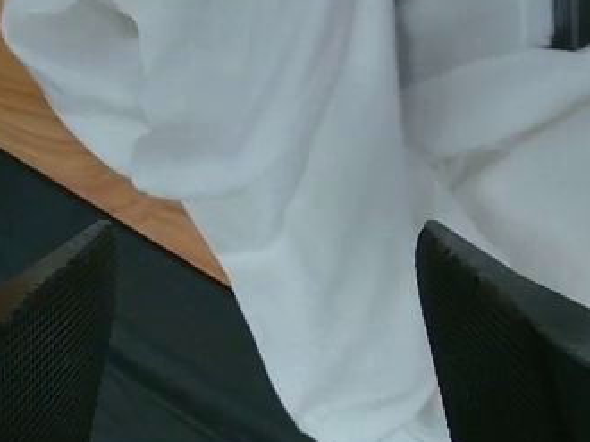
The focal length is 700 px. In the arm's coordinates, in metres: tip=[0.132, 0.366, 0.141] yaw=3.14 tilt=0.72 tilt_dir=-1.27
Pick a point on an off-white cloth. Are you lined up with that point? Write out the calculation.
Off-white cloth: at (199, 13)
Where the gripper would land, going straight down: (329, 172)
Error right in the picture ≈ -0.044 m
Error up in the picture ≈ 0.049 m
Picture right, in the arm's axes = (cos(yaw), sin(yaw)) = (cos(3.14), sin(3.14)) = (-1.000, 0.002)
Picture up, in the arm's axes = (-sin(yaw), cos(yaw)) = (-0.002, -1.000)
Move = error right × picture right + error up × picture up = -0.044 × (-1.000, 0.002) + 0.049 × (-0.002, -1.000) = (0.044, -0.049) m
Goal = tip + move = (0.132, 0.366) + (0.044, -0.049) = (0.176, 0.317) m
Length of the move = √(0.044² + (-0.049)²) = 0.066 m
Lined up (within 0.02 m)? 0.066 ≥ 0.02, so no
